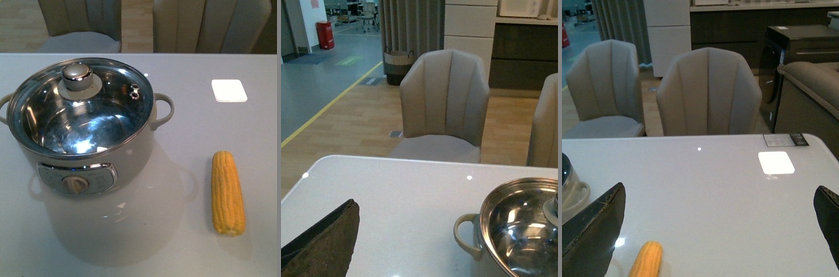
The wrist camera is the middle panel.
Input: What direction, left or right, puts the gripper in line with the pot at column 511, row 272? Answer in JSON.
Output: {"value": "right"}
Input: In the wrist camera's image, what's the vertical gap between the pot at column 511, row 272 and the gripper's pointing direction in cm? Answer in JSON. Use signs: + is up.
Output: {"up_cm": -21.6}
